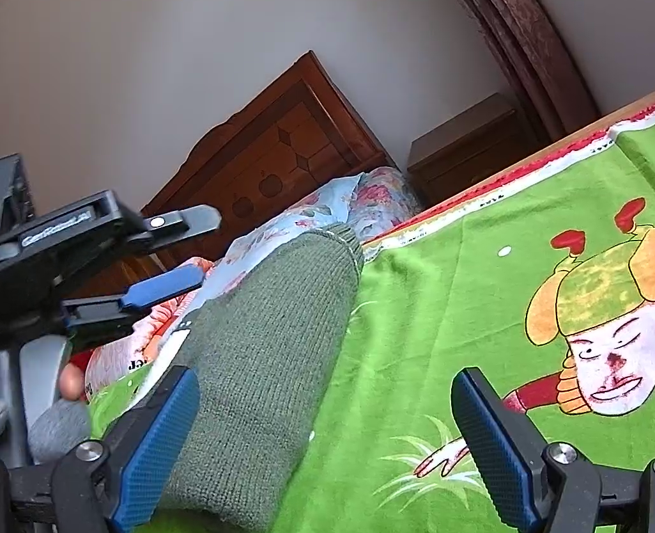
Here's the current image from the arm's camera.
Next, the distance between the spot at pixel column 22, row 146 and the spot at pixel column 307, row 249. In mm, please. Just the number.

3435

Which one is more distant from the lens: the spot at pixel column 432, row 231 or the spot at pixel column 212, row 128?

spot at pixel column 212, row 128

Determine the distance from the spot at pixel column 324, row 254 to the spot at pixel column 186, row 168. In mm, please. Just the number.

1966

